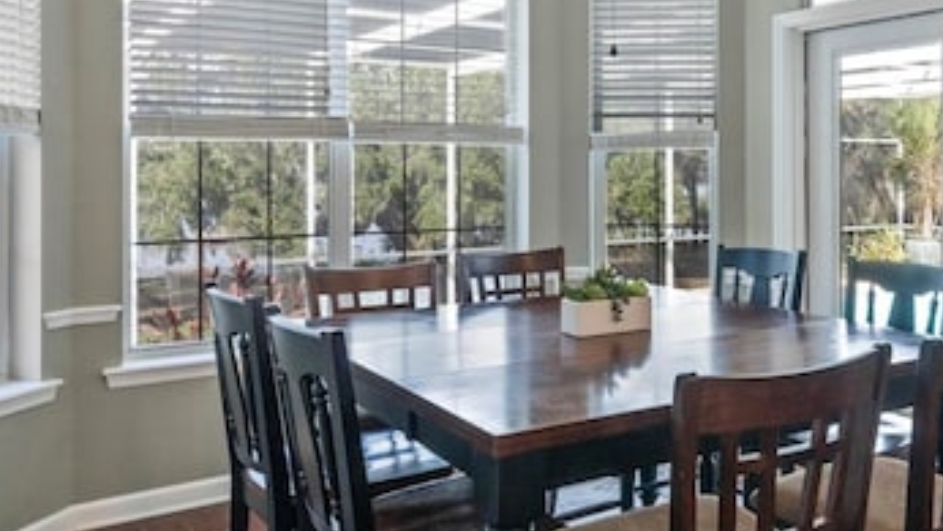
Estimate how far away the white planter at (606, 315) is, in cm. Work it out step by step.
Edge pixels: (560, 318), (651, 316)
Real span ≈ 26.6 cm
Apparent span = sqrt((651 - 560)^2 + (318 - 316)^2) = 91 px
Focal length ≈ 900 px
Depth = focal length * real span / apparent span = 900 * 26.6 / 91 = 263.1 cm
